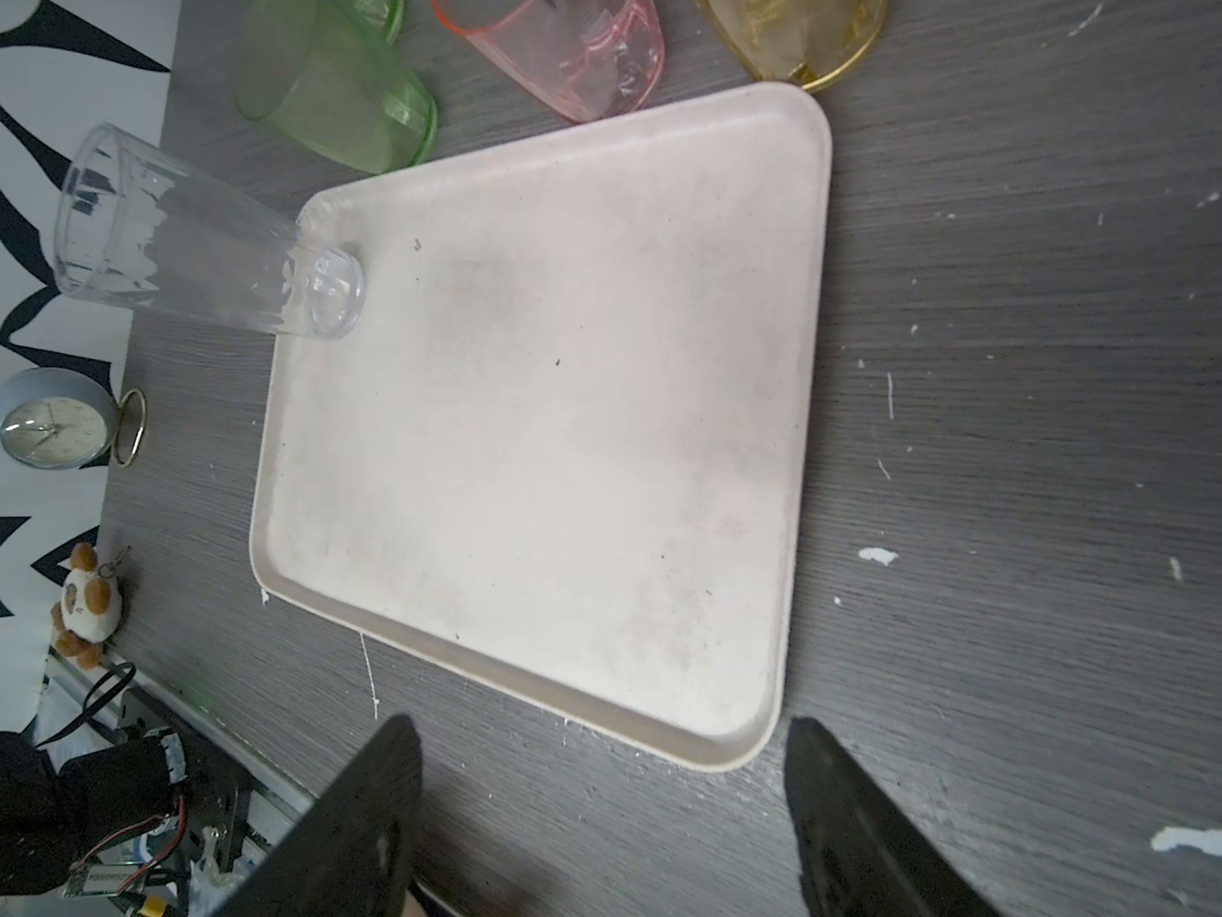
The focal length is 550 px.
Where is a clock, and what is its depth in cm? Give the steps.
Location: (52, 426)
Opposite edges: (56, 469), (70, 370)
Size in pixels = sqrt((70 - 56)^2 + (469 - 370)^2) = 100 px
True size ≈ 9.0 cm
Depth = focal length * true size / size in pixels = 550 * 9.0 / 100 = 49.5 cm
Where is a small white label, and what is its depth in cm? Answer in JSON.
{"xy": [101, 877], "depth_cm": 38.1}
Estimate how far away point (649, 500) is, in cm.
25.6
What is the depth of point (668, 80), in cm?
27.5
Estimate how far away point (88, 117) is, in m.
0.569
